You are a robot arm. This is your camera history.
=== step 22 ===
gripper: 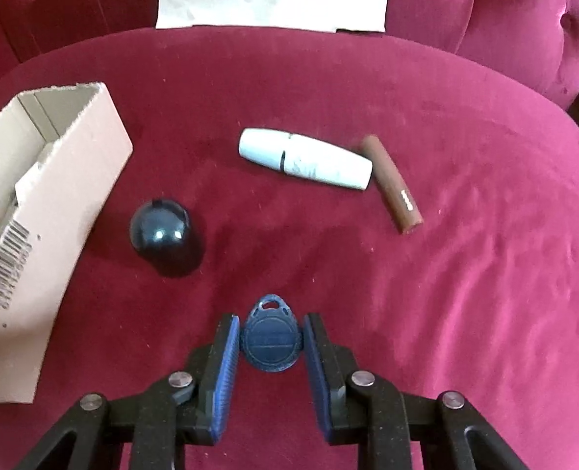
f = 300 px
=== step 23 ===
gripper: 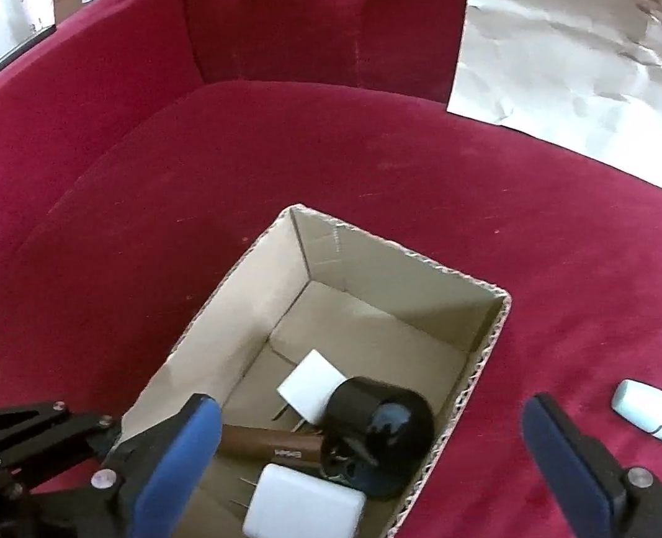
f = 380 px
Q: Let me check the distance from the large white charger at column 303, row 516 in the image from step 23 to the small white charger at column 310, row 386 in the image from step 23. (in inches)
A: 2.6
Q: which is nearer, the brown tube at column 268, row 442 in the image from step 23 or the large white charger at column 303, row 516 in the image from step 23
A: large white charger
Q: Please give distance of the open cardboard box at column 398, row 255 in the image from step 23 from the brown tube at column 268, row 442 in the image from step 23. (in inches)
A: 4.4
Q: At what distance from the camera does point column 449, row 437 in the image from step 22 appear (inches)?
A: 2.1
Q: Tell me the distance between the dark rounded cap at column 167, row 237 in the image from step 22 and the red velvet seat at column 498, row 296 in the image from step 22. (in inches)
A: 8.6
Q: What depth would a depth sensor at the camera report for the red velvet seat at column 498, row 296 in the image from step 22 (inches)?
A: 6.9
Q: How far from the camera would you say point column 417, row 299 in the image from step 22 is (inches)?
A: 6.8
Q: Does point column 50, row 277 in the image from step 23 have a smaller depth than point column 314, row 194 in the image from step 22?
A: Nope
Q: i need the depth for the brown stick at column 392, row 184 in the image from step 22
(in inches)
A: 7.5
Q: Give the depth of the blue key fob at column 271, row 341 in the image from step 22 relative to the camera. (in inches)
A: 4.7
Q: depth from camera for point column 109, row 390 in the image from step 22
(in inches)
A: 5.5
